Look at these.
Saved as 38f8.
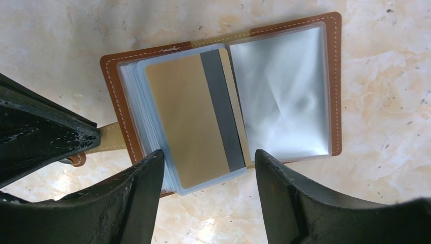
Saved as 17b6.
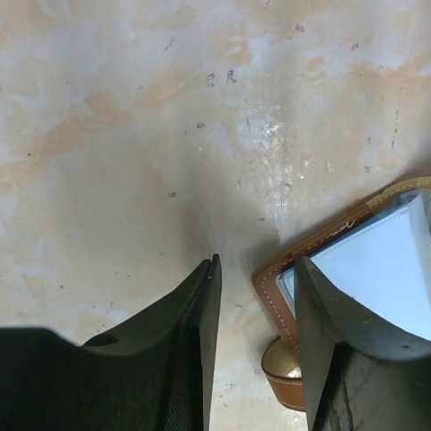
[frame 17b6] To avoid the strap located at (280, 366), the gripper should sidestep left.
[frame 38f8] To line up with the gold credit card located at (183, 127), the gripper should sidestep left.
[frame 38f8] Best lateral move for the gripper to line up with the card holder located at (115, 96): left.
